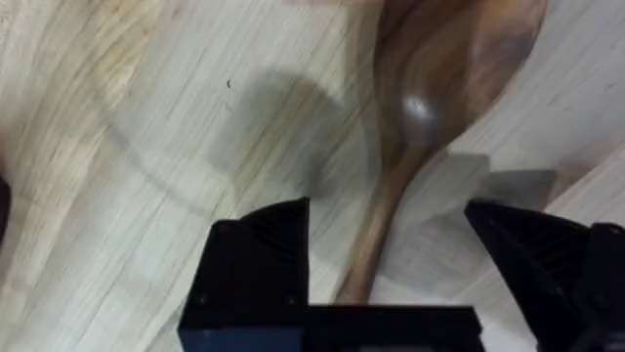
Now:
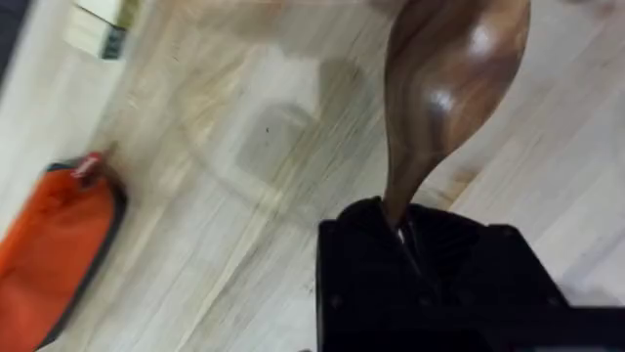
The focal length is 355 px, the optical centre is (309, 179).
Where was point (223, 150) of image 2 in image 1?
[154, 115]
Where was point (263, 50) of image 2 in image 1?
out of view
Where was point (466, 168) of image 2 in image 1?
[566, 163]
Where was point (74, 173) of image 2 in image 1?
out of view
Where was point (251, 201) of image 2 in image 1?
[206, 200]
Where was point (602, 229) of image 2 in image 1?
out of view
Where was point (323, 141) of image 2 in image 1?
[327, 107]
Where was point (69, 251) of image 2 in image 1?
out of view
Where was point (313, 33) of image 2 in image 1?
out of view
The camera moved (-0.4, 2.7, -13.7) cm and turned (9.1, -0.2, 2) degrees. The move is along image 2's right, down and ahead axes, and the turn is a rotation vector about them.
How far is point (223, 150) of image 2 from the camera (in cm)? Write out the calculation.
In image 1: (154, 115)
Lens distortion: small
Corrected for the turn = (154, 115) rotated by (-9.1, 0.2, -2) degrees = (157, 177)
Parallax in x = 157 − 223 = -66 px
Pixels from centre = 157 − 309 = -152 px
Depth = (focal length × move right − pixels from centre × move ahead) / parallax = (355 × (-0.4) − (-152) × (-13.7)) / (-66) = (-142 − 2082.4) / (-66) = -2224.4 / (-66) = 33.7 cm
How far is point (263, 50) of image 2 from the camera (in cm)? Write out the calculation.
In image 1: out of view, so can't triangulate
Depth by eye ≈ 30.7 cm
